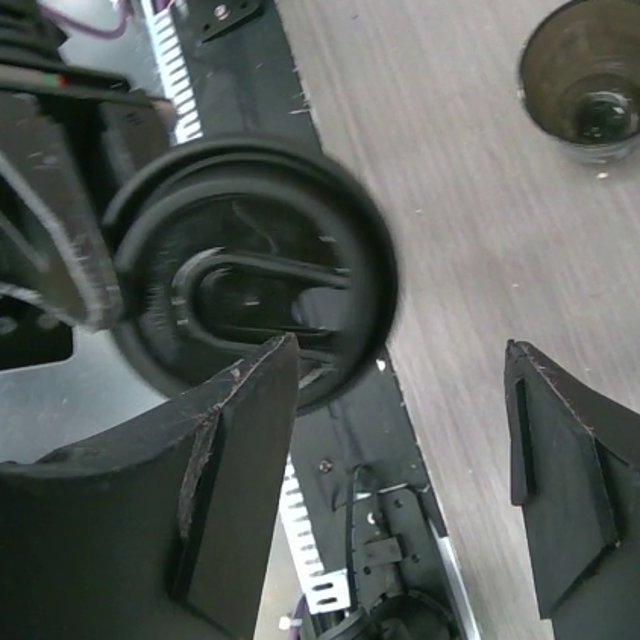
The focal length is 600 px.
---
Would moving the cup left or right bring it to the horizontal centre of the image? left
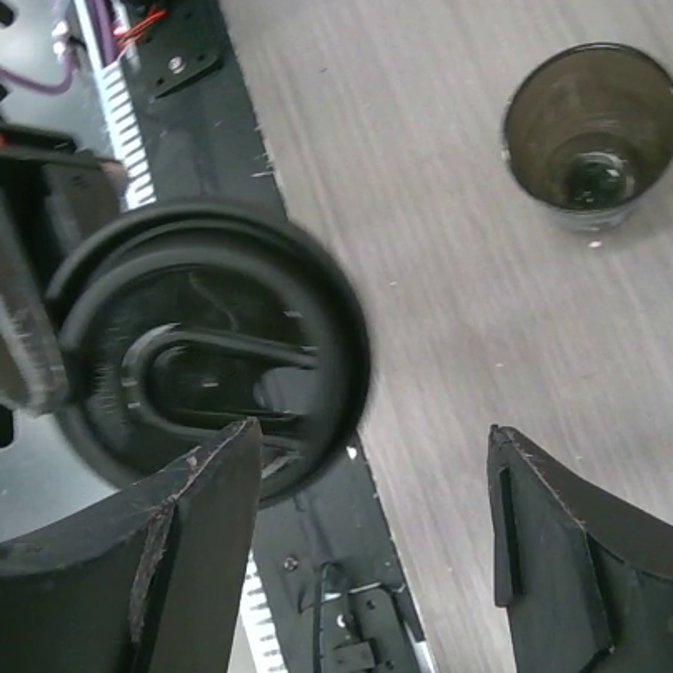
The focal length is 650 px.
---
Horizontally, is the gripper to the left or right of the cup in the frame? left
